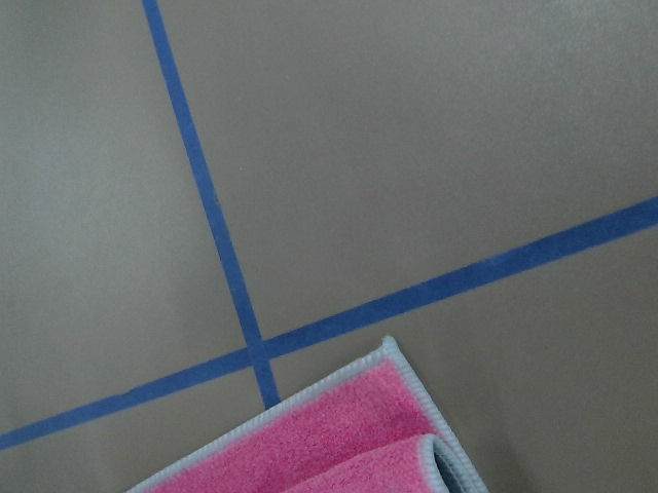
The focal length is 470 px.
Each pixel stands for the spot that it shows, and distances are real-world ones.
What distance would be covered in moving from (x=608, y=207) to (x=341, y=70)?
0.144 meters

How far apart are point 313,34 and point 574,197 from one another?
0.514ft

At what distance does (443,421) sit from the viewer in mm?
221

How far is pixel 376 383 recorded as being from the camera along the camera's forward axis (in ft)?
0.748

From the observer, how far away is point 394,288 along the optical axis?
23.5 cm

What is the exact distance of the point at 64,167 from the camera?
1.070 feet

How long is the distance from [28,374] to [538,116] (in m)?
0.363

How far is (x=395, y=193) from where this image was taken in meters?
0.236

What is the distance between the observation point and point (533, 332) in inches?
8.28

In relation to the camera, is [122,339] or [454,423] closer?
[454,423]

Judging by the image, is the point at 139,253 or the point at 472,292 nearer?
the point at 472,292

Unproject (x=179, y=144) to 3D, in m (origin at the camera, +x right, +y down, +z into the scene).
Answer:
(-0.091, -0.061, 0.289)

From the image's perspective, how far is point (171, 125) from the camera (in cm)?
29.1

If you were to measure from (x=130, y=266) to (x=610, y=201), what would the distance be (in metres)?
0.267

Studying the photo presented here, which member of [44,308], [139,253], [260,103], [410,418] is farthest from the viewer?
[44,308]

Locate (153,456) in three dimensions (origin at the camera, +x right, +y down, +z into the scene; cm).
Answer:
(-10.7, 13.0, 28.9)

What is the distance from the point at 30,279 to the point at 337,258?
9.27 inches

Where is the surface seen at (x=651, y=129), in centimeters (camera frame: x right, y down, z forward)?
(13.3, -4.8, 19.5)

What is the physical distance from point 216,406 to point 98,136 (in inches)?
7.57

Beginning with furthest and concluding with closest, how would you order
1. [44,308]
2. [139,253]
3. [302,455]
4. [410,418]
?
1. [44,308]
2. [139,253]
3. [302,455]
4. [410,418]

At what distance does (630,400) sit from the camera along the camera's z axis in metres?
0.196

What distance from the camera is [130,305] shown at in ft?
0.984

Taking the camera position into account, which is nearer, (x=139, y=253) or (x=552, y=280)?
(x=552, y=280)
